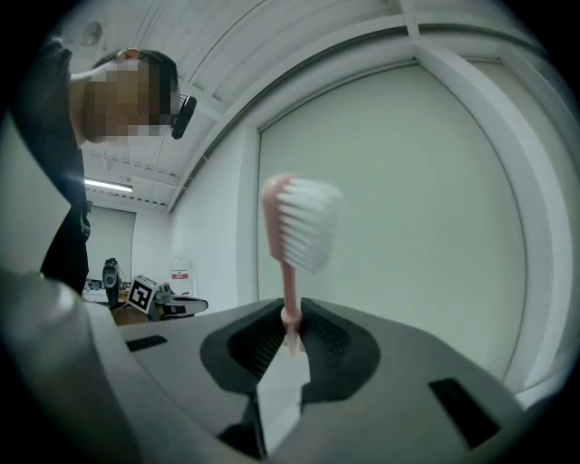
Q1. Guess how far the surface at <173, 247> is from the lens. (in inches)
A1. Seen from the camera, the surface at <173, 247> lies at a depth of 102.5 in.

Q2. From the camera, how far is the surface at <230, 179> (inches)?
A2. In this image, the depth of the surface at <230, 179> is roughly 41.5 in.

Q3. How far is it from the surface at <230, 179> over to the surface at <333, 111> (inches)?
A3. The vector from the surface at <230, 179> to the surface at <333, 111> has a length of 37.2 in.

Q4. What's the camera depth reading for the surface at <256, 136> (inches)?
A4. The camera is separated from the surface at <256, 136> by 46.3 in.

